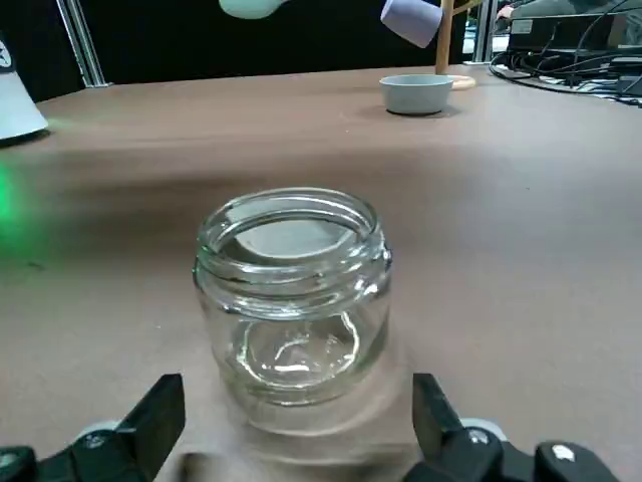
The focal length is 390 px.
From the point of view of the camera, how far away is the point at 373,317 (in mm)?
207

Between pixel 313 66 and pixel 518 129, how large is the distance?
756mm

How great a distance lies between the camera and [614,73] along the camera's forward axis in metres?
0.786

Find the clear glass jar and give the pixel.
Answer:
(293, 310)

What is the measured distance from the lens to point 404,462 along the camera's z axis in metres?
0.140

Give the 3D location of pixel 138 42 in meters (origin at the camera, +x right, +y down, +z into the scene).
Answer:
(-0.516, -0.563, 1.084)

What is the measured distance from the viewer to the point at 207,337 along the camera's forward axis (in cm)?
20.1

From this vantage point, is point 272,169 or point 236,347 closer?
point 236,347

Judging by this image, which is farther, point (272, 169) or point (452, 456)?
point (272, 169)

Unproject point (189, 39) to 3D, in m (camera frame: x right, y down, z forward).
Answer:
(-0.374, -0.570, 1.082)

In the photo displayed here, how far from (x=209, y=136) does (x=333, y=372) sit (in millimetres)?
481

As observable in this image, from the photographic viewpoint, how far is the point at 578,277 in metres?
0.229

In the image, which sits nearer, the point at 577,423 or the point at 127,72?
the point at 577,423

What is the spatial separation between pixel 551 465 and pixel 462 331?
0.110 metres

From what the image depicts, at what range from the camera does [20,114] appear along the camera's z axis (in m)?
0.575

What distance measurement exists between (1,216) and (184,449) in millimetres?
331

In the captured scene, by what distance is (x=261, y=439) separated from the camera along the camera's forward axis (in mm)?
151

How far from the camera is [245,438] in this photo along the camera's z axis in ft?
0.496
